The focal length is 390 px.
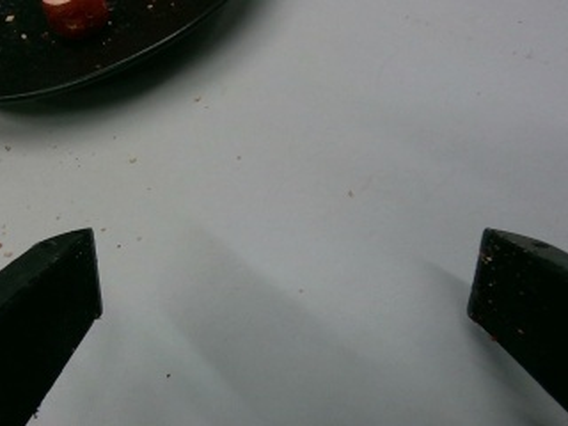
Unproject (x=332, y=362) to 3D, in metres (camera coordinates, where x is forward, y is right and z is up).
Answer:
(0.102, 0.012, -0.039)

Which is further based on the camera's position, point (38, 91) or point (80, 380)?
point (38, 91)

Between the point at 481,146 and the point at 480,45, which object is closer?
the point at 481,146

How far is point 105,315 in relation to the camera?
0.117m

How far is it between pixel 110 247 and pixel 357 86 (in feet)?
0.369

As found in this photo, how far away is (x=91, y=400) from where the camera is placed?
0.339 feet

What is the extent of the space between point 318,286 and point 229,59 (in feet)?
0.391

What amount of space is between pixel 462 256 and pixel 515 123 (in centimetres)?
5.5

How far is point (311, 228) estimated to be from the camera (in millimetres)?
125

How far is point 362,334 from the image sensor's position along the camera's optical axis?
105mm

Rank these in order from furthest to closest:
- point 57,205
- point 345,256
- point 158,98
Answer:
1. point 158,98
2. point 57,205
3. point 345,256

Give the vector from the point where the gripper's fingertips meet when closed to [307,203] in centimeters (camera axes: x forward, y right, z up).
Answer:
(1.7, 1.0, 1.0)

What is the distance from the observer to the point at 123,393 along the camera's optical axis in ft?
0.340

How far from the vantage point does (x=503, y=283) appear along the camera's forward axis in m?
0.081

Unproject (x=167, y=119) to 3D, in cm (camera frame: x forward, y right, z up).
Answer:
(16.2, -5.0, 4.0)

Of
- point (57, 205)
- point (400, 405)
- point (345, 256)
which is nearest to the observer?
point (400, 405)

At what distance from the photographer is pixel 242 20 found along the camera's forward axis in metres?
0.195

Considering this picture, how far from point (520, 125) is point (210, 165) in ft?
0.353

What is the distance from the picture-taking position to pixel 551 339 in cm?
7.2

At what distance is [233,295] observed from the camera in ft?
0.379

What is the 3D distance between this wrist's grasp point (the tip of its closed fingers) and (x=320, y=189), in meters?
0.028

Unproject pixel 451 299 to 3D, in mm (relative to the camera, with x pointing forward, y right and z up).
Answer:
(107, 44, -23)

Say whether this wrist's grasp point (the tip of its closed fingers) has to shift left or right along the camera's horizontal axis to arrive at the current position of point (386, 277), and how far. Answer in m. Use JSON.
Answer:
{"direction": "right", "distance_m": 0.031}

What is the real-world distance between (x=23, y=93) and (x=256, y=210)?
0.112 meters

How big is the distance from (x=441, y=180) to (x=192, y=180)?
0.085m

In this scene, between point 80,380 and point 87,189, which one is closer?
point 80,380

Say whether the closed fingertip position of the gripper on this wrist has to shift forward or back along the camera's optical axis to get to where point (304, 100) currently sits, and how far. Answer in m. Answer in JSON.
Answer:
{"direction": "forward", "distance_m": 0.044}
